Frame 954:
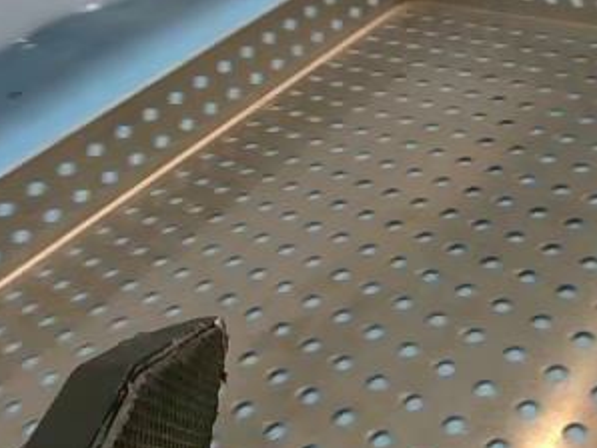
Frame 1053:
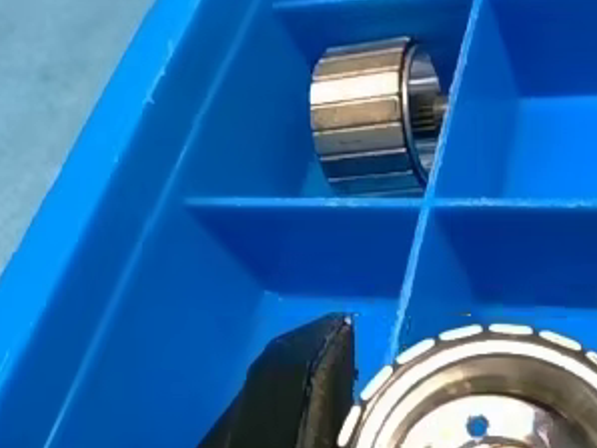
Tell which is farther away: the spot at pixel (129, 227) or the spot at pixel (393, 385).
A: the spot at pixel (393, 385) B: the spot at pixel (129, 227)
B
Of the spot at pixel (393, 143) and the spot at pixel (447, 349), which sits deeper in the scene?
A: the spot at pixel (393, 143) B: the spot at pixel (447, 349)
A
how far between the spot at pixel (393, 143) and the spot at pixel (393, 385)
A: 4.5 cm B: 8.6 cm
B
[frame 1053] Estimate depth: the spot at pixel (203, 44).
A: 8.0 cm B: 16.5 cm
B
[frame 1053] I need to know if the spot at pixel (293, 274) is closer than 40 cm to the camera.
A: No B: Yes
B
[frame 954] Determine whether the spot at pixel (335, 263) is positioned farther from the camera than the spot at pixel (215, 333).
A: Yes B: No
A
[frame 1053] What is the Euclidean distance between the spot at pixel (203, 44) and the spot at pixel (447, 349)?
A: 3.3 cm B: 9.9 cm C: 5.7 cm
B
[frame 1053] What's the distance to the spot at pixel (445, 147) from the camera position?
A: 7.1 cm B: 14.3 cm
B
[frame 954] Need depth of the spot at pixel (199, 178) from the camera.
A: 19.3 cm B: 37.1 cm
B
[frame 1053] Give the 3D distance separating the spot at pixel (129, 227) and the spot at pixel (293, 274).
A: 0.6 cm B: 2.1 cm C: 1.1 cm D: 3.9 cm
D
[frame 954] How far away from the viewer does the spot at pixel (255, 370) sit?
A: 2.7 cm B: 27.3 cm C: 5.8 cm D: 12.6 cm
B
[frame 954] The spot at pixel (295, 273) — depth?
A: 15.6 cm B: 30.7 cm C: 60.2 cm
B
